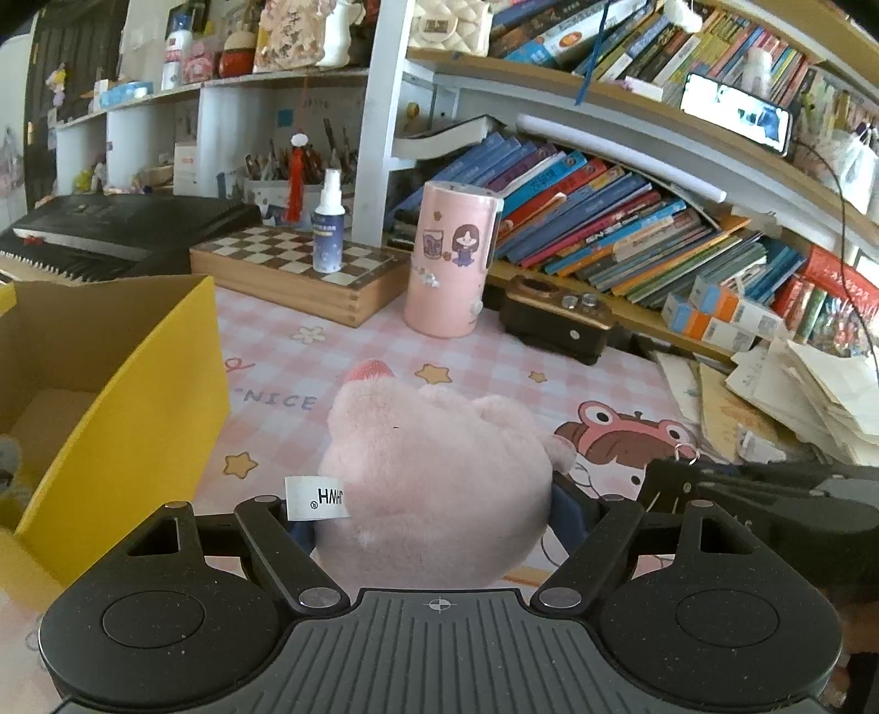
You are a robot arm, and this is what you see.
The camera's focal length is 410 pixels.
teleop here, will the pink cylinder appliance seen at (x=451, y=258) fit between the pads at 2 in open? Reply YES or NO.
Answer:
NO
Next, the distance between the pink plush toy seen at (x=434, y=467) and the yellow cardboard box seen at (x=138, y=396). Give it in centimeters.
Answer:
15.8
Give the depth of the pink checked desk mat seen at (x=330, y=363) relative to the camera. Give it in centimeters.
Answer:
37.8
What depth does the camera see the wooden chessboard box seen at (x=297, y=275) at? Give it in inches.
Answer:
16.9
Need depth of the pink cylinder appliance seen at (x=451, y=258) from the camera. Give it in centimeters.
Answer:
39.8
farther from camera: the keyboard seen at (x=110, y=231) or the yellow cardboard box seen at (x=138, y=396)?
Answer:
keyboard
